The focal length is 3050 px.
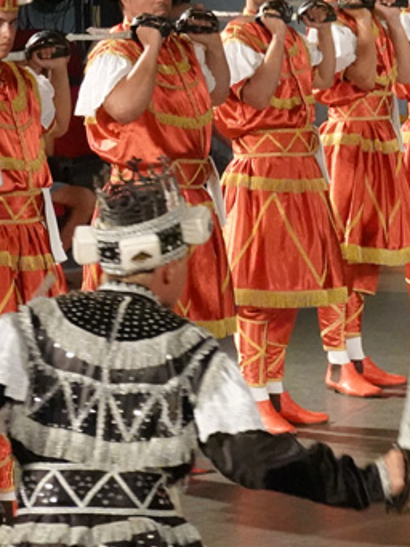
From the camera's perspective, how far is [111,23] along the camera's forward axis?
18646mm

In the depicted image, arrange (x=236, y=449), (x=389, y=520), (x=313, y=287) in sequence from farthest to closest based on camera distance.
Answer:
(x=313, y=287), (x=389, y=520), (x=236, y=449)

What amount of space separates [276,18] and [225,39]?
0.66ft

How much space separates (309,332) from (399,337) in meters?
0.62

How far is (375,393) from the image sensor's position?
1107 centimetres

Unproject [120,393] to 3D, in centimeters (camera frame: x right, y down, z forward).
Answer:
(-12, 18, 446)

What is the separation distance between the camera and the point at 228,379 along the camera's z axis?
178 inches

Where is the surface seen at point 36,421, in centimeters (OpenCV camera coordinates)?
(-25, 22, 449)

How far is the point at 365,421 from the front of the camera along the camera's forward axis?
34.1 ft

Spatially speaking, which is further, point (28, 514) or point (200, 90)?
point (200, 90)

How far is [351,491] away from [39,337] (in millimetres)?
514

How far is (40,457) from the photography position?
450cm

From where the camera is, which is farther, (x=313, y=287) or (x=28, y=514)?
(x=313, y=287)

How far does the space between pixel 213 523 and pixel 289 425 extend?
1.61 meters

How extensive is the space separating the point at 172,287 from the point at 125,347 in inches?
12.1

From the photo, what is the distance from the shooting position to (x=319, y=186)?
34.5 feet

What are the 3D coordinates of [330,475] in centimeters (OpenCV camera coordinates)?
(18, 29, 444)

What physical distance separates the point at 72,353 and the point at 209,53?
5273 mm

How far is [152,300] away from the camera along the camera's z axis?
4.71 m

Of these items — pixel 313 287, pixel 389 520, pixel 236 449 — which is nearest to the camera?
pixel 236 449

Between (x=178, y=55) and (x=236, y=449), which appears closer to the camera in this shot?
(x=236, y=449)

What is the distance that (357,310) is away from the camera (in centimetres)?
1145

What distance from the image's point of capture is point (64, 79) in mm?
9503
